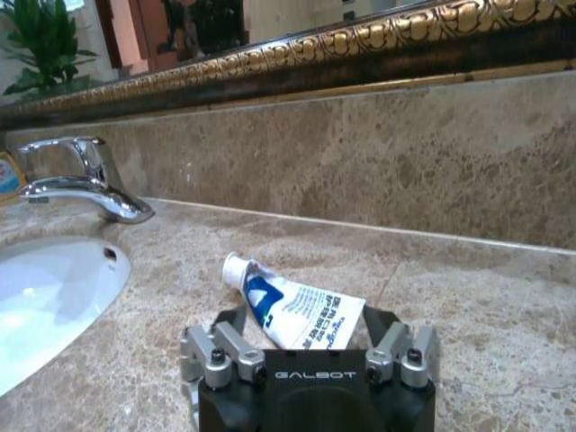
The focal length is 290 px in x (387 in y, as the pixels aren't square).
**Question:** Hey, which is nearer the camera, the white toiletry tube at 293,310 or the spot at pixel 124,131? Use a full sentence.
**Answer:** Between the white toiletry tube at 293,310 and the spot at pixel 124,131, the one that comes first in depth is the white toiletry tube at 293,310.

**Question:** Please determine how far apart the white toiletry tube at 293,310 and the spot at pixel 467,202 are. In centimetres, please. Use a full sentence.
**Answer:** The Euclidean distance from the white toiletry tube at 293,310 to the spot at pixel 467,202 measures 20.4cm.

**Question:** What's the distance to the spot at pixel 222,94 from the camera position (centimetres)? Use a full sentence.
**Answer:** The spot at pixel 222,94 has a depth from the camera of 43.4cm.

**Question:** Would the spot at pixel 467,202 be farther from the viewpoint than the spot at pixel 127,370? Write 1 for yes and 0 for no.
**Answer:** 1

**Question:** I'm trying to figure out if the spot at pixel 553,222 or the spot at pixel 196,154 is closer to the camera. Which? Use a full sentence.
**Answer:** Comparing how far the spot at pixel 553,222 and the spot at pixel 196,154 are from the camera, the nearer is the spot at pixel 553,222.

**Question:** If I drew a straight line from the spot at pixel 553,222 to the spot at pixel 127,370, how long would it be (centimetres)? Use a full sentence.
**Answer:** The real-world distance between the spot at pixel 553,222 and the spot at pixel 127,370 is approximately 39.9cm.

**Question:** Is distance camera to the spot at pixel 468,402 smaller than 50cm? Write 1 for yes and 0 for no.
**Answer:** 1

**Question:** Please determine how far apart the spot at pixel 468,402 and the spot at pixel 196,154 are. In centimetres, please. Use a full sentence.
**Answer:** The real-world distance between the spot at pixel 468,402 and the spot at pixel 196,154 is approximately 45.3cm.

